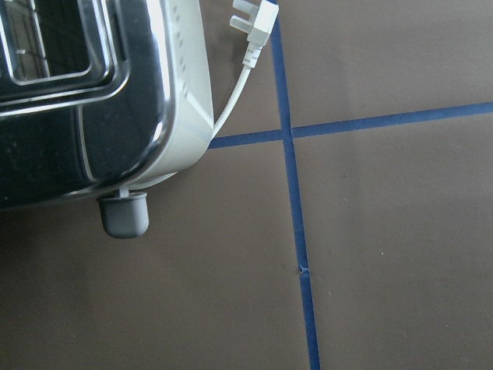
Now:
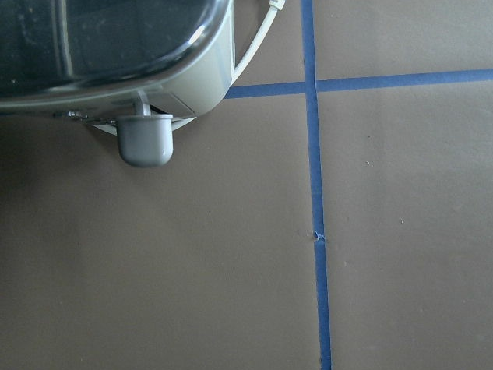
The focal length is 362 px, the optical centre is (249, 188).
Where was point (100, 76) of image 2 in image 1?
[74, 189]
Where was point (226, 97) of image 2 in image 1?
[209, 148]
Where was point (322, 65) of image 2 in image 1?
[297, 113]
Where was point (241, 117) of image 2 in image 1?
[225, 165]
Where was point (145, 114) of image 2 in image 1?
[122, 196]
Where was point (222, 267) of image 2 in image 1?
[215, 301]
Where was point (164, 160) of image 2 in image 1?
[142, 231]
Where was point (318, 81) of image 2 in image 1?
[293, 128]
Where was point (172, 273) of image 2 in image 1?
[171, 308]
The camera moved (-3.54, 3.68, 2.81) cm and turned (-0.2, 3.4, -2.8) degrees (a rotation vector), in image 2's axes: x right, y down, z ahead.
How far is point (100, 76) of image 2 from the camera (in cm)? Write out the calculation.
Same point in image 1: (74, 189)
Lens distortion: small
With the camera's turn undone = (74, 189) rotated by (0.2, -3.4, 2.8) degrees = (47, 178)
Shift in y = 178 - 76 = 102 px
Pixels from centre = 178 - 188 = -10 px
Depth = (focal length · move down - pixels from centre · move ahead) / shift = (362 · 3.68 - (-10) · 2.81) / 102 = (1332.16 - (-28.1)) / 102 = 1360.26 / 102 = 13.3 cm
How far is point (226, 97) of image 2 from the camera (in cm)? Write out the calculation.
Same point in image 1: (209, 148)
Lens distortion: small
With the camera's turn undone = (209, 148) rotated by (0.2, -3.4, 2.8) degrees = (189, 144)
Shift in y = 144 - 97 = 47 px
Pixels from centre = 144 - 188 = -44 px
Depth = (focal length · move down - pixels from centre · move ahead) / shift = (362 · 3.68 - (-44) · 2.81) / 47 = (1332.16 - (-123.64)) / 47 = 1455.8 / 47 = 31.0 cm
